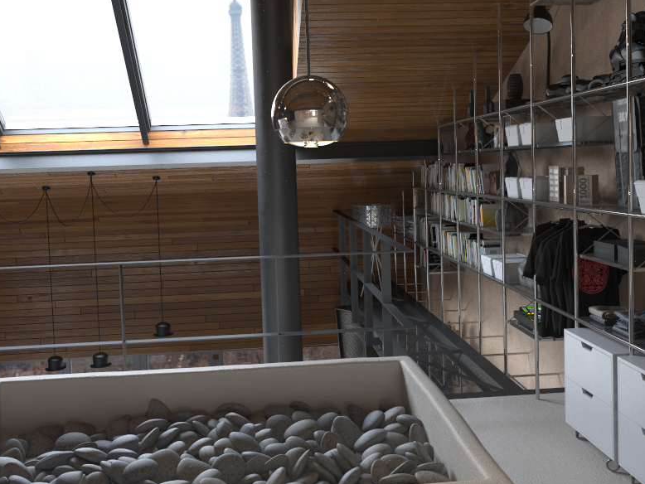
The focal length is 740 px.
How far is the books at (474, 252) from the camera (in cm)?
590.3
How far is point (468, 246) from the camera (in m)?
6.11
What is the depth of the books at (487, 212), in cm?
563.6
